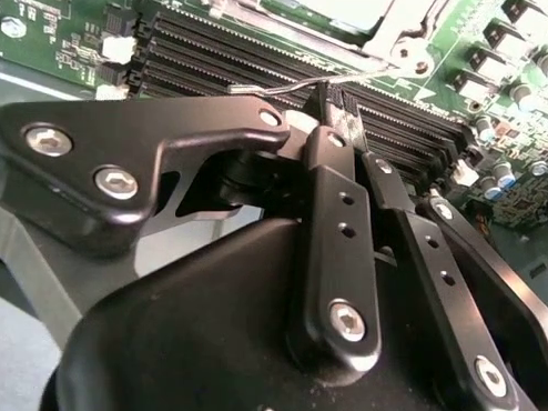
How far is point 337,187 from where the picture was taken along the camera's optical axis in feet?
0.331

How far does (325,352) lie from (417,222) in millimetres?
54

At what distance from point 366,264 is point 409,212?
34mm

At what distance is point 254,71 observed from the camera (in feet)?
0.564

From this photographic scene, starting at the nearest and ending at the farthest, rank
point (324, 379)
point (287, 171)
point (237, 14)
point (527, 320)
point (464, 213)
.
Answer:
point (324, 379) < point (527, 320) < point (287, 171) < point (237, 14) < point (464, 213)

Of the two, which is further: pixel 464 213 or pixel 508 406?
pixel 464 213

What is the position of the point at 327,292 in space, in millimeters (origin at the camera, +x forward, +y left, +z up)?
(72, -9, -14)

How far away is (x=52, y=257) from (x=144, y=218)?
0.051ft

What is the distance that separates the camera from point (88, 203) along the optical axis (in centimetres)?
7.0

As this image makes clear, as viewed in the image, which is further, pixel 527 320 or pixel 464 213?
pixel 464 213

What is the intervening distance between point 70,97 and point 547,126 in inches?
8.05

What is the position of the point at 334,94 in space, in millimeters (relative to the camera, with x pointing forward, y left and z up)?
(155, -22, 39)

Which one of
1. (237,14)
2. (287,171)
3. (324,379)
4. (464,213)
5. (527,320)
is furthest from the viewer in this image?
(464,213)

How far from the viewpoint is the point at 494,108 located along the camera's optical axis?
182 millimetres

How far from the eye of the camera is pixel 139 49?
0.163m

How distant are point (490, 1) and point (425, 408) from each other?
0.141 metres

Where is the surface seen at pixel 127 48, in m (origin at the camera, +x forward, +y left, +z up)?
(0.152, 0.051, 0.054)

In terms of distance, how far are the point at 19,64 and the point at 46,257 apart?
0.461 ft

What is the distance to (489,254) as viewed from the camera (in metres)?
0.117

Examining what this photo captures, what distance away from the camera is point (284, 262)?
0.084 metres

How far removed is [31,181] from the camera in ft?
0.231

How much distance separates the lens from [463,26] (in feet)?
0.511
